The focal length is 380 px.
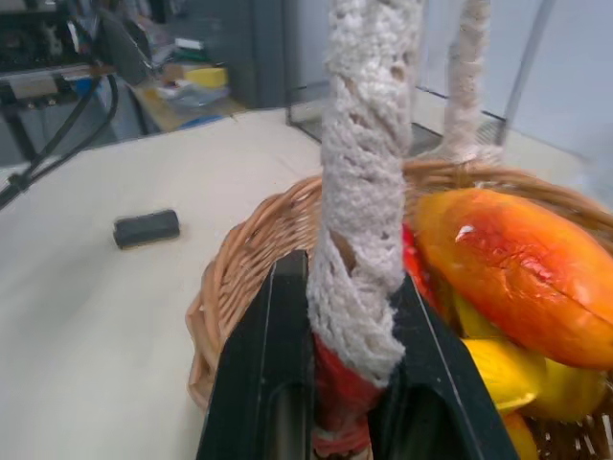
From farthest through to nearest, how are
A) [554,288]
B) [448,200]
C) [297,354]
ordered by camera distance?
[448,200] > [554,288] > [297,354]

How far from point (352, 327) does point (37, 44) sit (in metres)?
0.204

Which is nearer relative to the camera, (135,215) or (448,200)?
(448,200)

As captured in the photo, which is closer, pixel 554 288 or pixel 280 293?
pixel 280 293

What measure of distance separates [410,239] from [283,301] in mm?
127

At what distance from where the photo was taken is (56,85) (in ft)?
0.612

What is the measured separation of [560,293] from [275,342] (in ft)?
0.385

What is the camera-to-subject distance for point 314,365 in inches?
2.40

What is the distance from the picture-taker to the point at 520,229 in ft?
0.499

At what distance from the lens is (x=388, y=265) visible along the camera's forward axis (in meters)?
0.059

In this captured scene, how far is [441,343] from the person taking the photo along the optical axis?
6.5 cm

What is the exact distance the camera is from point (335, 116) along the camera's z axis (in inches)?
2.38

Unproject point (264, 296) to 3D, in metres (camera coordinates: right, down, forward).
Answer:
(-0.007, 0.013, 0.072)

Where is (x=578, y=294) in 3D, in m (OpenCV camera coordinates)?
(0.095, 0.023, 0.128)

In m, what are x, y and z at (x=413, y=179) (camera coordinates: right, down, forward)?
(0.076, -0.033, 0.257)

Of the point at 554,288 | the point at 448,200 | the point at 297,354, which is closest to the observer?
the point at 297,354

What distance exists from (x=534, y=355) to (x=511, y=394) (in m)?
0.020

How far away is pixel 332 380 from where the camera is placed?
0.061 meters

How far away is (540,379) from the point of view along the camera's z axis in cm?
13.5

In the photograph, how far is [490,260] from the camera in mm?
152

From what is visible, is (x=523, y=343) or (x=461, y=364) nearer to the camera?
(x=461, y=364)

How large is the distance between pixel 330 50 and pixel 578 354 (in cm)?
13.4

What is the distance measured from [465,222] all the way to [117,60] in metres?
0.176
